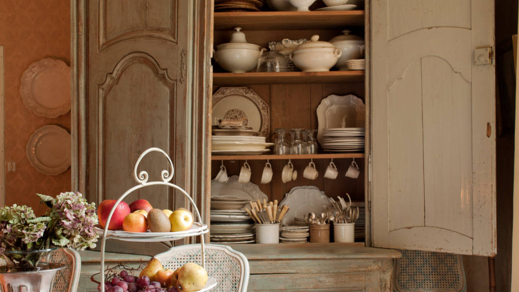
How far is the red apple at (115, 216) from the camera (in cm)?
138.3
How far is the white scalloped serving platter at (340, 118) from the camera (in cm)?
326.4
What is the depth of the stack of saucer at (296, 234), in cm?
297.5
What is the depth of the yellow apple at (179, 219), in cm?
141.0
